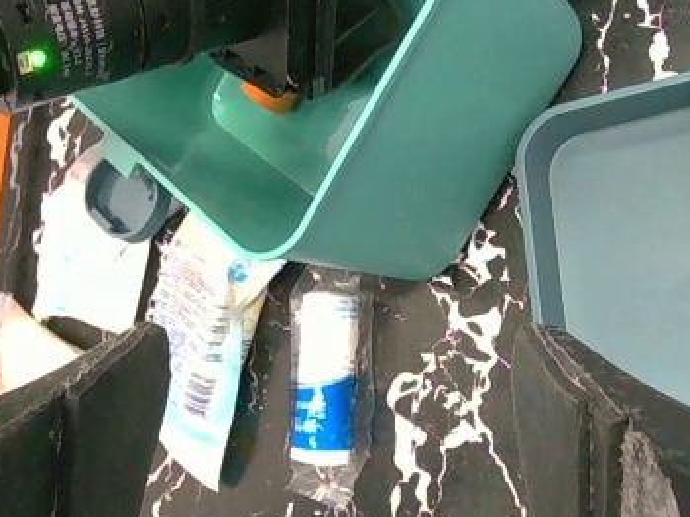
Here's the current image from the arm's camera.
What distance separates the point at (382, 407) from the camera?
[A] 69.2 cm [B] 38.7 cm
[B]
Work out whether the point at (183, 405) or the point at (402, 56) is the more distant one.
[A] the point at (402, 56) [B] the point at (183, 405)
[B]
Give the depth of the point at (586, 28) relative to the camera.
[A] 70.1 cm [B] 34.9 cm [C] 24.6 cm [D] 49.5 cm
[B]
